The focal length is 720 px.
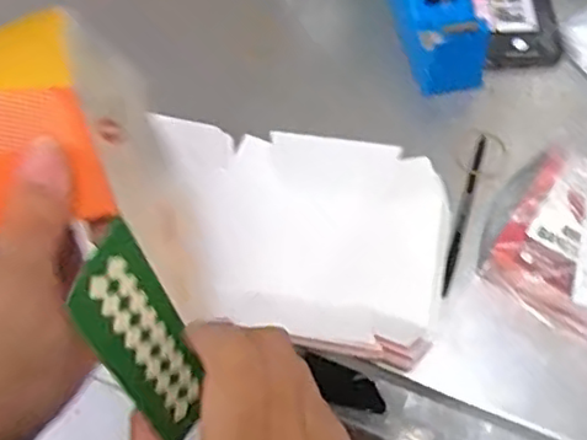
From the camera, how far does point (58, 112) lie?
0.791 ft

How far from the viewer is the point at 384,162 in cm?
58.6

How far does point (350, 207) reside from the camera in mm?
593

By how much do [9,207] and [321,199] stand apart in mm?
376

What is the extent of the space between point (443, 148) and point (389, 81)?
0.539ft

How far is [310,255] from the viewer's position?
0.598 meters

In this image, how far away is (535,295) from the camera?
51.9 cm

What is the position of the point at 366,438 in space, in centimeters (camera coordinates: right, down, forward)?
(13.7, 39.1, 136.6)

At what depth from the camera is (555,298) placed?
512mm

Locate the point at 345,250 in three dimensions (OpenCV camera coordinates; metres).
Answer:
(0.043, 0.023, 0.592)

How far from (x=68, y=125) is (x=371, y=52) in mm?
578

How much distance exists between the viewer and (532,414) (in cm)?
55.6

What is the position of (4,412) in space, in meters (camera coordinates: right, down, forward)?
(-0.104, 0.069, 0.284)

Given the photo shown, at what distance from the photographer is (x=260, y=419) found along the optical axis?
25.9 cm

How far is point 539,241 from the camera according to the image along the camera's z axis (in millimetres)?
522

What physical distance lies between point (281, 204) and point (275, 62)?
0.825 feet
